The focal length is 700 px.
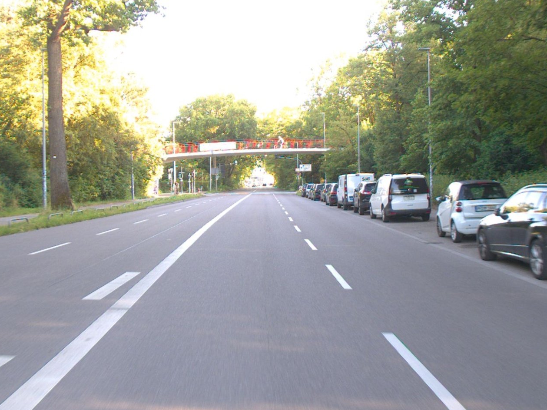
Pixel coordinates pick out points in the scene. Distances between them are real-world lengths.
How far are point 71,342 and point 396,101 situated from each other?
46.6m

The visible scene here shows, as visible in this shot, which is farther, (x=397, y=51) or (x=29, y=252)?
(x=397, y=51)

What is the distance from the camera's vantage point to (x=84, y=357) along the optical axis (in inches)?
240

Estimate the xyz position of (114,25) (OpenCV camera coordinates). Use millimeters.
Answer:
(-8243, -8898, 36034)

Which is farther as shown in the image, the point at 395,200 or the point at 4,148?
the point at 4,148

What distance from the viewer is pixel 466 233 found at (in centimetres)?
1863

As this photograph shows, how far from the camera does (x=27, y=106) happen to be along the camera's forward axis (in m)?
41.8

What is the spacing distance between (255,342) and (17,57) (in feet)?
158

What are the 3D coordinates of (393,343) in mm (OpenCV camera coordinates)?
(1152, 1269, 6829)

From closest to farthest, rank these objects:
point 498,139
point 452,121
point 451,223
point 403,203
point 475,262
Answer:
1. point 475,262
2. point 451,223
3. point 403,203
4. point 498,139
5. point 452,121

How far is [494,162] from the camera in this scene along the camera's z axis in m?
30.2

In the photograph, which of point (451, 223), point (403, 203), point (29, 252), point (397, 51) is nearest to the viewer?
point (29, 252)

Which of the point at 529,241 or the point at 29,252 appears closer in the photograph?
the point at 529,241

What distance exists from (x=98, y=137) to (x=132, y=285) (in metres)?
39.2

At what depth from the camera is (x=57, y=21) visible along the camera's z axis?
1280 inches

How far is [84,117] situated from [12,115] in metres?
5.46

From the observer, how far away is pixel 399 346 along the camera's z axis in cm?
672

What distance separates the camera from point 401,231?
73.1 feet

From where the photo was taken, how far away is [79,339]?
679 cm

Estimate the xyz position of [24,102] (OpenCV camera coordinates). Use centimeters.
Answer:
(-1464, -573, 4076)

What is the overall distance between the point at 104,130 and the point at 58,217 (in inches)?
959

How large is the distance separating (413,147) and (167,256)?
1394 inches

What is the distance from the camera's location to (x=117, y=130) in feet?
156
